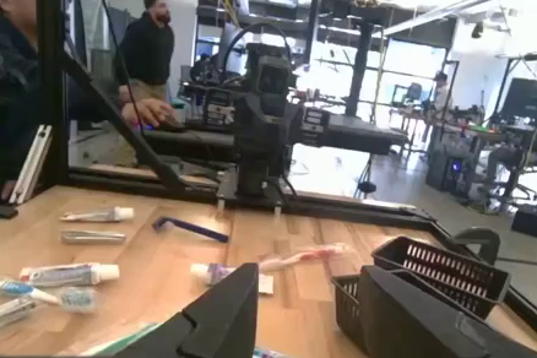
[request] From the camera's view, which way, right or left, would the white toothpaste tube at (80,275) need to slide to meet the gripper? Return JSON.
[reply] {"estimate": "right"}
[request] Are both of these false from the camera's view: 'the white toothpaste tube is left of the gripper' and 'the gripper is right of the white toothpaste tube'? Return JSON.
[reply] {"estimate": "no"}
